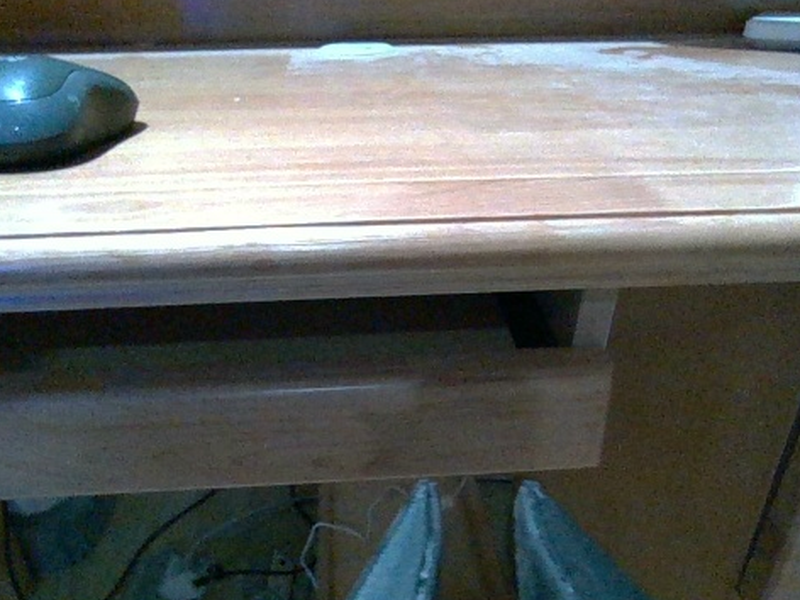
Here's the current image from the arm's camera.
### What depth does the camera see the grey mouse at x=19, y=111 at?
26.4 cm

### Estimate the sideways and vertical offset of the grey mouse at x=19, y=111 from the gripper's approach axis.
left: 16.4 cm and up: 2.1 cm

